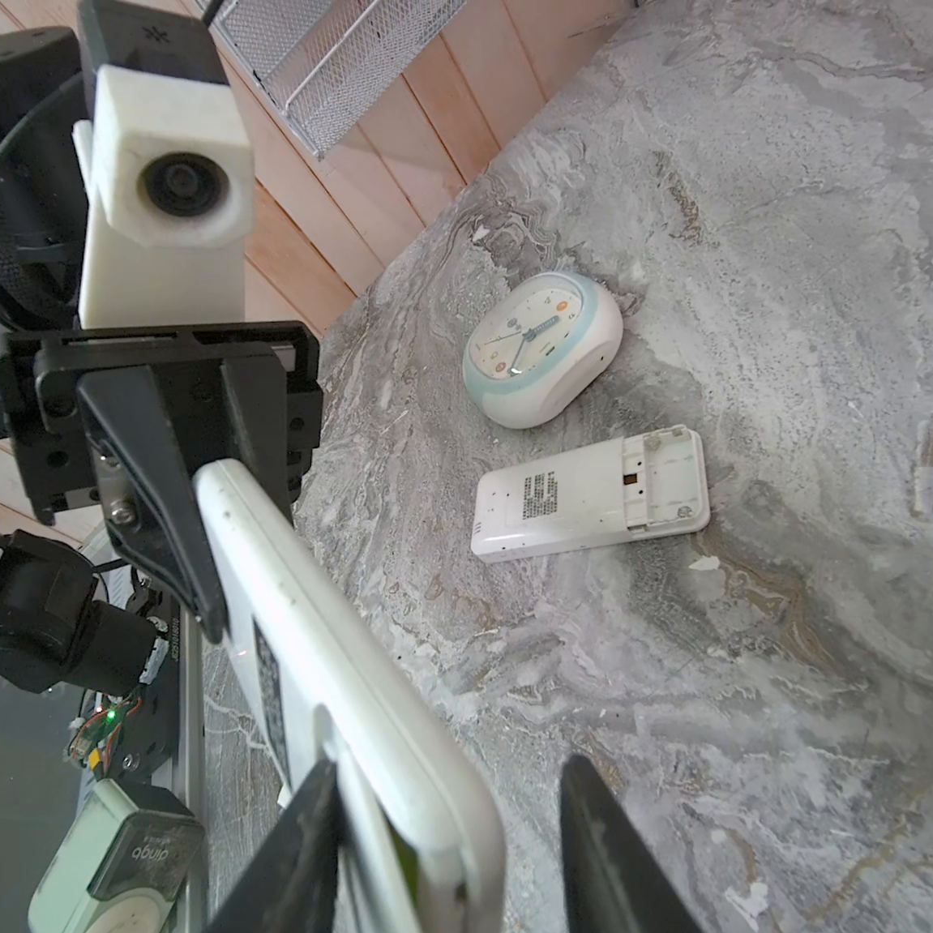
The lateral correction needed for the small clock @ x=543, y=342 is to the right.
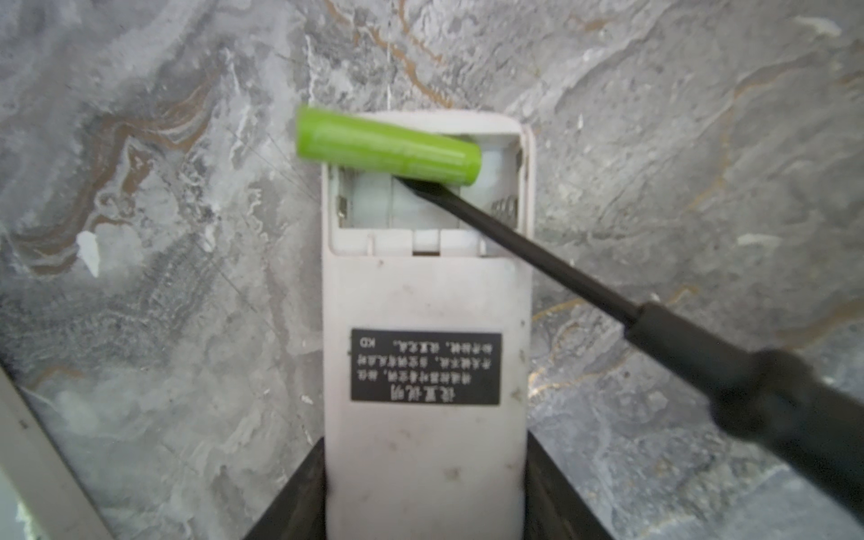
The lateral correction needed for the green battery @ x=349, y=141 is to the left.
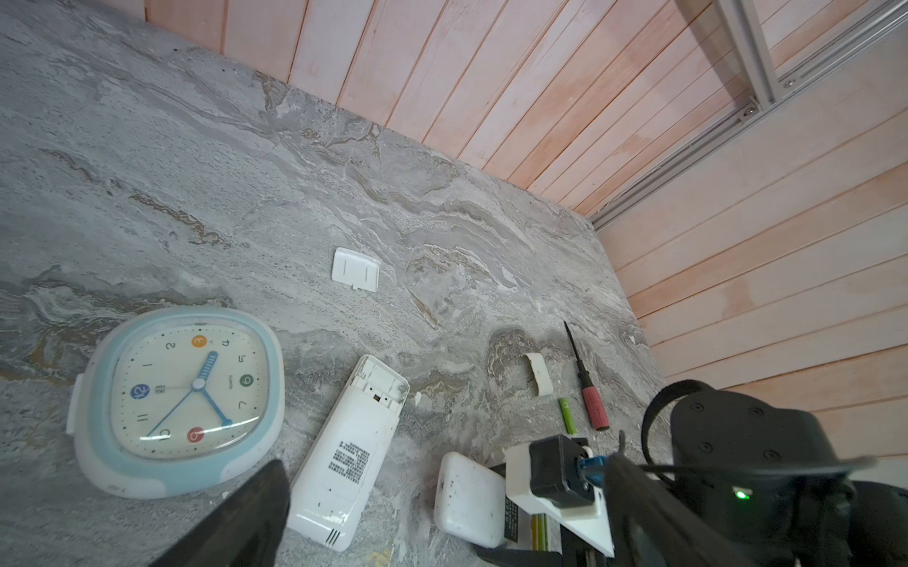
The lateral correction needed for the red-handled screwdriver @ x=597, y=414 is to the right.
